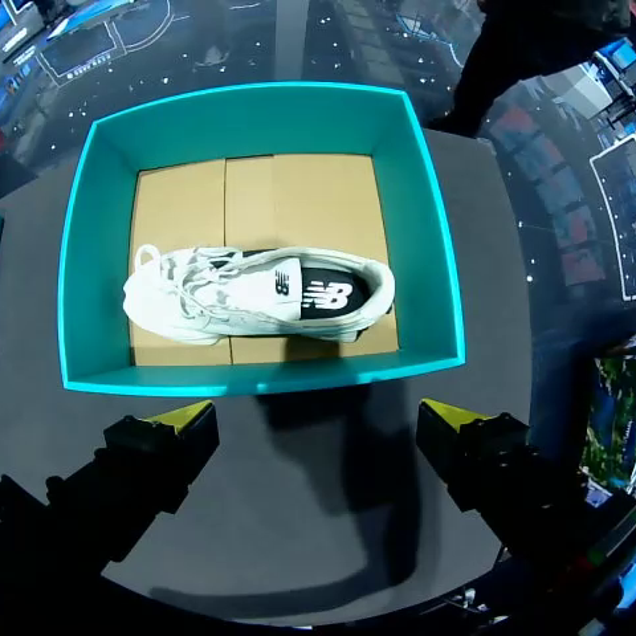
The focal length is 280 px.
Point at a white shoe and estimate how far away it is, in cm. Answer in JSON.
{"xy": [257, 290], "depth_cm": 24.0}
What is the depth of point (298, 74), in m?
1.061
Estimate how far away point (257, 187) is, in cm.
34.8
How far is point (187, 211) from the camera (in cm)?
33.5
